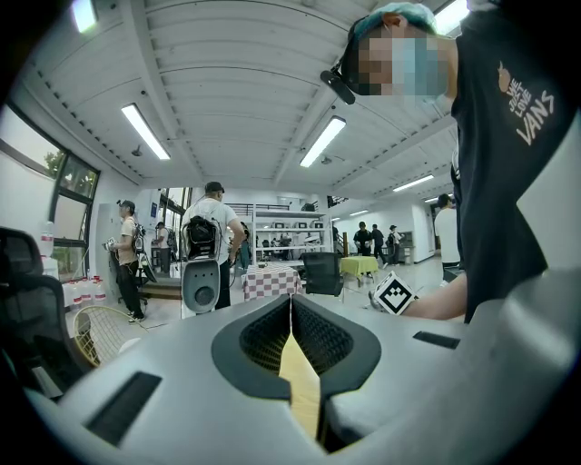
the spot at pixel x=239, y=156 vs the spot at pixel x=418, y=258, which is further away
the spot at pixel x=418, y=258
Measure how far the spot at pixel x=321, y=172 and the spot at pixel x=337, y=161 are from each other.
~0.64 meters
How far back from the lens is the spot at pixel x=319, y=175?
~3.90 meters
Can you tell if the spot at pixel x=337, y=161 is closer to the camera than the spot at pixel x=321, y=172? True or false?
true
